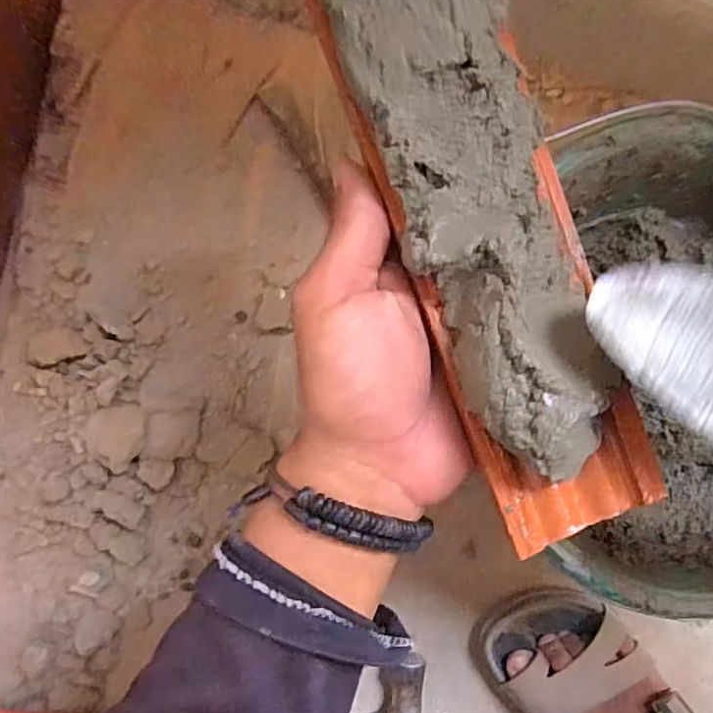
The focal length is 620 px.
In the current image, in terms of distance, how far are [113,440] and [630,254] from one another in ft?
1.195

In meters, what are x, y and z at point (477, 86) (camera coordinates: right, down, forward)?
(0.042, -0.084, 0.214)

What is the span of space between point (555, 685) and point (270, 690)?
28.0cm

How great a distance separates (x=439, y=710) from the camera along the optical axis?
433 millimetres

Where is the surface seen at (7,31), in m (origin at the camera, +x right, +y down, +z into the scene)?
(-0.208, -0.193, 0.486)

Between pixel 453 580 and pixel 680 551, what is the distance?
18.0cm

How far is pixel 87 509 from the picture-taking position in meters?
0.454

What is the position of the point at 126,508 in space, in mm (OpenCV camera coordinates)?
(-154, 110, 455)

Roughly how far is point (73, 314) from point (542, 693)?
0.424 m

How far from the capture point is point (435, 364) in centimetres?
22.9

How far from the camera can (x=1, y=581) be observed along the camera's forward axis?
1.508 feet

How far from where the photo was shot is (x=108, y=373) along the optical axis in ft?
1.539

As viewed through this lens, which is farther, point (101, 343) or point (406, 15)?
point (101, 343)

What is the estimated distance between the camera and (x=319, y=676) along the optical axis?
215 millimetres

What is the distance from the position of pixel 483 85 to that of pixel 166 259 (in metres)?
0.337

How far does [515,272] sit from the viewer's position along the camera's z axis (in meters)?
0.201

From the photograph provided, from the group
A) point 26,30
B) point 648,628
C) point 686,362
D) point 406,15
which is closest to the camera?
point 686,362

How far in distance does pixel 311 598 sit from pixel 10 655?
34.0cm

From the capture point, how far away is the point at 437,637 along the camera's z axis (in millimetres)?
445

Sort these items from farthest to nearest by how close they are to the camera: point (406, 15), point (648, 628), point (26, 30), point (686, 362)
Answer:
point (26, 30) → point (648, 628) → point (406, 15) → point (686, 362)

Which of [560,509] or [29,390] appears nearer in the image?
[560,509]

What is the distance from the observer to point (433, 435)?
0.729 ft

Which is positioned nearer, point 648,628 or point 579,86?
point 648,628
